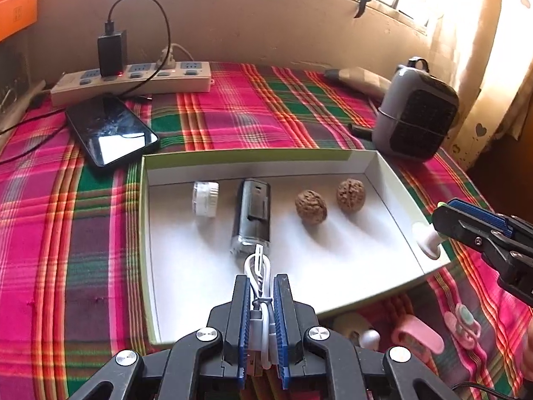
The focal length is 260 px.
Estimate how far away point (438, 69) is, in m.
0.427
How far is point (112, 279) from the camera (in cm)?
16.2
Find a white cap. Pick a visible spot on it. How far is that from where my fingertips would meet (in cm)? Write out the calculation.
Where the fingertips would meet: at (260, 284), depth ~ 13.1 cm
White cap: at (205, 193), depth ~ 19.2 cm
Ahead = object depth - fingertip depth = 19.2 - 13.1 = 6.1 cm
Right of the fingertips ~ -4.1 cm
Down from the fingertips ~ -5.2 cm
Straight-line distance = sqrt(ahead**2 + right**2 + down**2) = sqrt(6.1**2 + (-4.1)**2 + (-5.2)**2) = 9.0 cm
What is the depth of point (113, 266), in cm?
16.8
